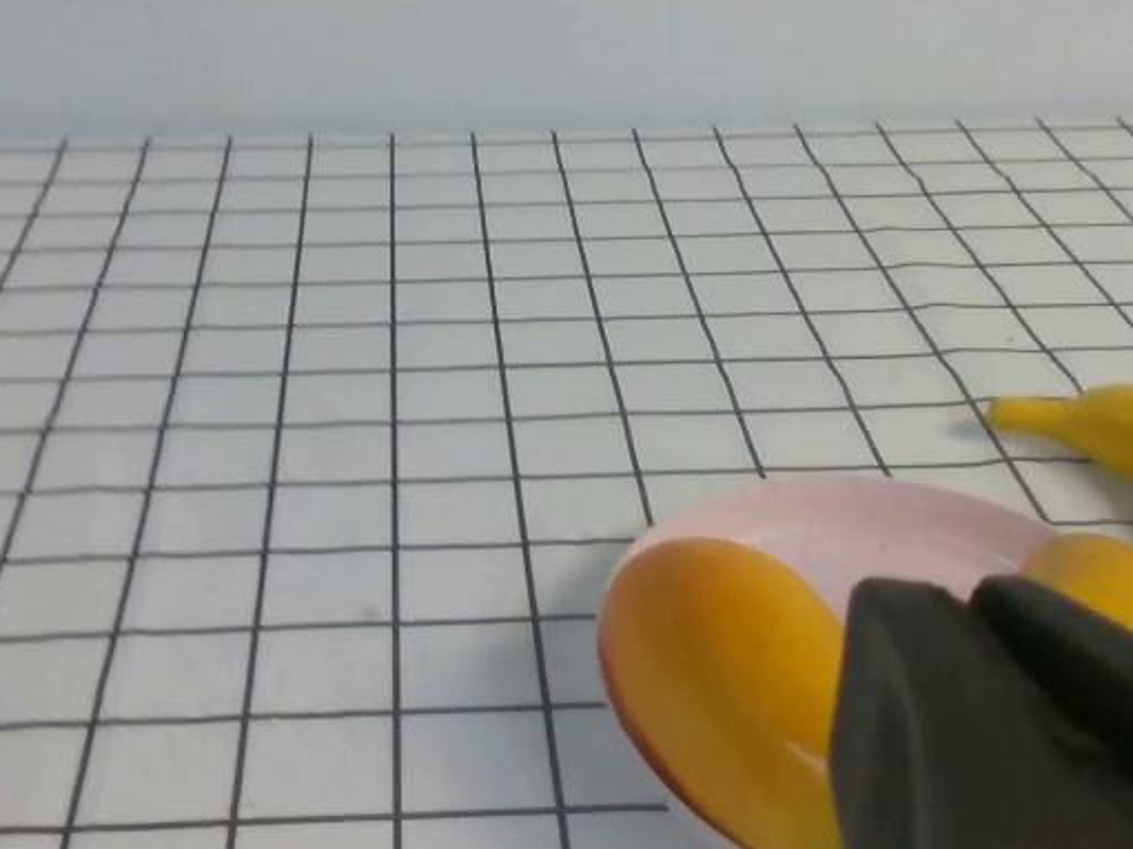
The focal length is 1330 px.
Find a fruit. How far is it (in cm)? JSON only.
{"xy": [719, 643], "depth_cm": 36.5}
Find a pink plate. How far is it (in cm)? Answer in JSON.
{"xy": [841, 530], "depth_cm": 48.6}
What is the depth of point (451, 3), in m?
0.761
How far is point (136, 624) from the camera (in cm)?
46.6
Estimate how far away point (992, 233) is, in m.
0.687
